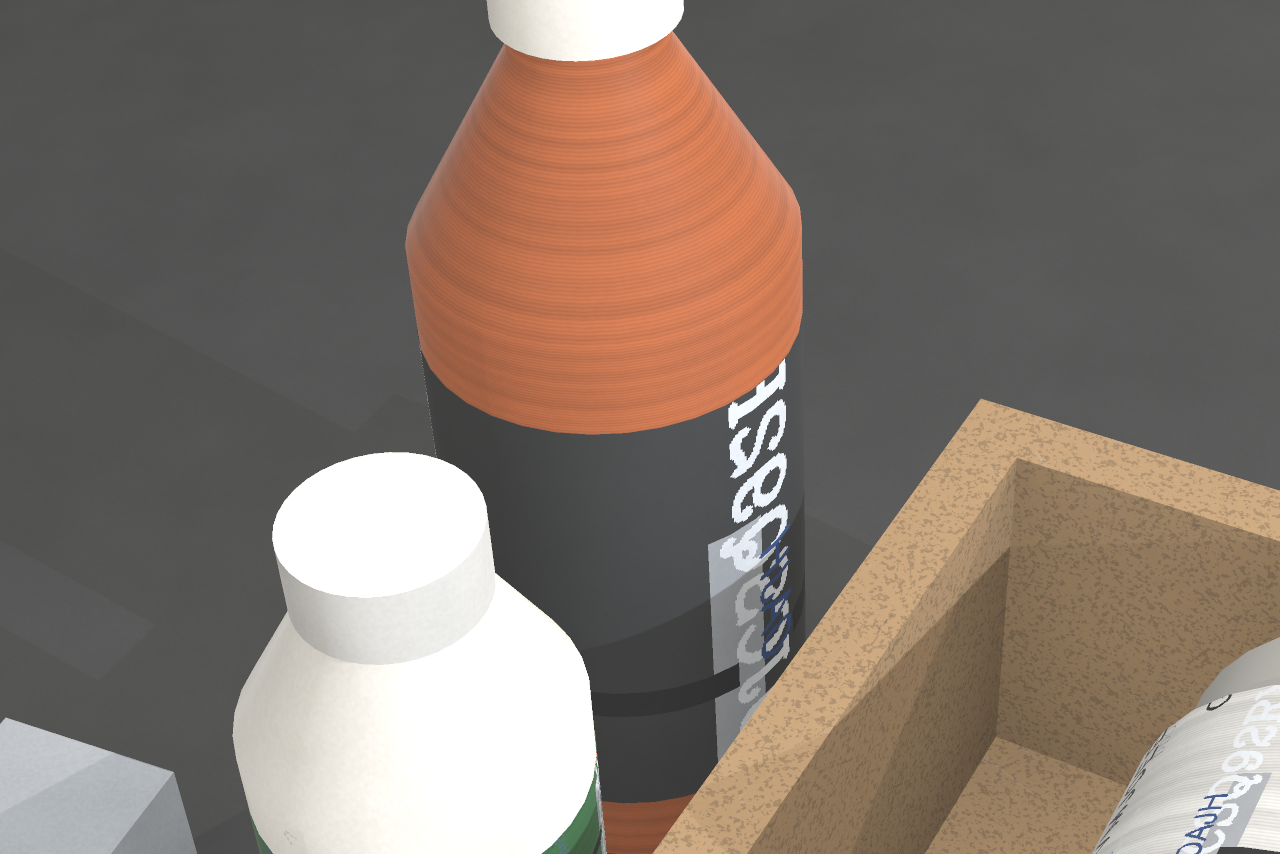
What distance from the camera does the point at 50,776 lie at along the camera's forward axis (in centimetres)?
39.6

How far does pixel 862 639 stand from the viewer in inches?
13.76

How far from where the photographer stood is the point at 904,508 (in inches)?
14.68

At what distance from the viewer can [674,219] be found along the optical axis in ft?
1.10

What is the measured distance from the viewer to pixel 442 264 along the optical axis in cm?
34.6

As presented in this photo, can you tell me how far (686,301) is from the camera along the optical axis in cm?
33.7

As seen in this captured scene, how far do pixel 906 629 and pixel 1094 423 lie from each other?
0.17 meters

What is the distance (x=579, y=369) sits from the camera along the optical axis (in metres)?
0.34

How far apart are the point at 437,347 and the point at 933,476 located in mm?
90

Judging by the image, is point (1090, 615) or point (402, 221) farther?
point (402, 221)

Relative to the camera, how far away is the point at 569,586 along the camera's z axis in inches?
14.56

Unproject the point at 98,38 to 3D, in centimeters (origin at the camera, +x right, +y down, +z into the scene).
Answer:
(-16.5, -11.9, 66.8)

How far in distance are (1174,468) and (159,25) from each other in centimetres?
40.2

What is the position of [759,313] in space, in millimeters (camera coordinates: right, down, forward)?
(19, -18, 346)

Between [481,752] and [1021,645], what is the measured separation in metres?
0.14

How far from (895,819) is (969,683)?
0.03 m

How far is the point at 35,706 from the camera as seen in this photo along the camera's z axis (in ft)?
1.49

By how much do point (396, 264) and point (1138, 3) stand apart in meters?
0.24

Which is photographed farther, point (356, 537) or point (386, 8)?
point (386, 8)

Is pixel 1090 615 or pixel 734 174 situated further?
pixel 1090 615

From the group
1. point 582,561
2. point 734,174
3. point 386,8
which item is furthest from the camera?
point 386,8

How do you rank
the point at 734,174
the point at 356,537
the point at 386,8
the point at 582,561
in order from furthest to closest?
the point at 386,8 > the point at 582,561 > the point at 734,174 > the point at 356,537

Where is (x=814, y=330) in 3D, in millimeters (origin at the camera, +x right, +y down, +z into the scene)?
(43, -24, 537)
